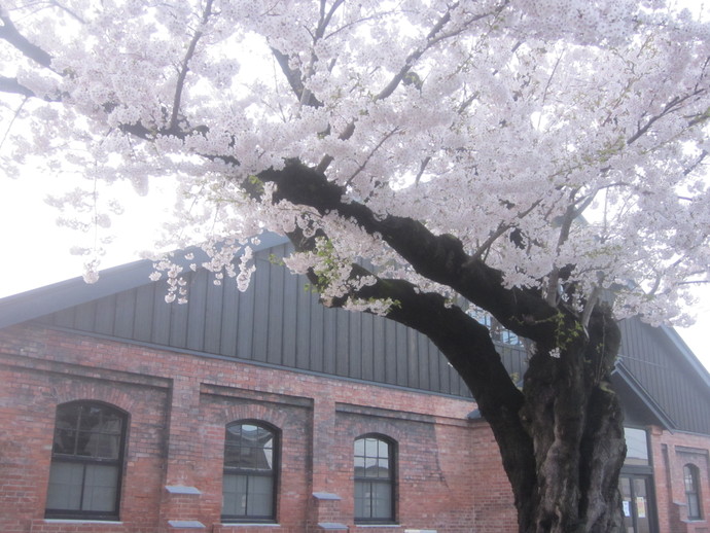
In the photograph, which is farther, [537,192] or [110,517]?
[110,517]

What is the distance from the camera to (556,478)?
8.28m

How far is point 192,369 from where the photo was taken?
13961 millimetres

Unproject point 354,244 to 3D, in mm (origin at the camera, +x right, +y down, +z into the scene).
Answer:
(-5, -227, 8305)

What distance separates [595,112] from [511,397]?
3.30 m

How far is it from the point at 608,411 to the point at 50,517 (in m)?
8.12

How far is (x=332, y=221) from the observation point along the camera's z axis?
7836 millimetres

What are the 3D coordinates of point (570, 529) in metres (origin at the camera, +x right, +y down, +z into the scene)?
(2.15, 2.62, 8.08)

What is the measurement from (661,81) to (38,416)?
9.60 meters

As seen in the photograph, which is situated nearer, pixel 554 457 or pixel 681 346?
pixel 554 457

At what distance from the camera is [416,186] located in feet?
25.7

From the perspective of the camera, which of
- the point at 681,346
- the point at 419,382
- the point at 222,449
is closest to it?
the point at 222,449

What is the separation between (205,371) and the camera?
46.3 feet

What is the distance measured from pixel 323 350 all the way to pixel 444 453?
160 inches

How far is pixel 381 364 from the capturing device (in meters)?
17.3

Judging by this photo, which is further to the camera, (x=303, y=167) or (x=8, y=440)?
(x=8, y=440)

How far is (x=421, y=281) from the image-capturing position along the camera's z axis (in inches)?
411

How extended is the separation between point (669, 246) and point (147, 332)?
27.3ft

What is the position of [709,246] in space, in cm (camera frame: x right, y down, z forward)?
(473, -27, 1081)

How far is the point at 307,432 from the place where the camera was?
15555mm

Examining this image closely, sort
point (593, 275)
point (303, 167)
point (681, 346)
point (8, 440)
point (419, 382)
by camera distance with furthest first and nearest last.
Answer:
point (681, 346), point (419, 382), point (8, 440), point (593, 275), point (303, 167)

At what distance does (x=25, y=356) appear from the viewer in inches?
474

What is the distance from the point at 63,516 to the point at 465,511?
9145 millimetres
